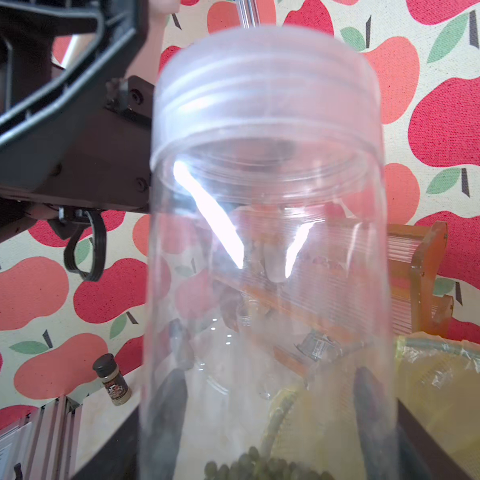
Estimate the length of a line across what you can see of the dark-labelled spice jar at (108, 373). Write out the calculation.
Actual size ≈ 11.3 cm
Edge pixels: (100, 356), (123, 403)
Size in the image = √((123 - 100)² + (403 - 356)²) = 52 px
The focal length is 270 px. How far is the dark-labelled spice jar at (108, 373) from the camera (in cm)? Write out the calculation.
Depth = focal length × actual size / size in the image = 270 × 11.3 / 52 = 58.7 cm
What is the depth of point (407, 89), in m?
0.47
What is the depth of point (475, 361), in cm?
21.2
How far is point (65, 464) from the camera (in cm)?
52.7
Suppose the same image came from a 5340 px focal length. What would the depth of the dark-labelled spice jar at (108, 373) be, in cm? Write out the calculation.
Depth = focal length × actual size / size in the image = 5340 × 11.3 / 52 = 1160.4 cm
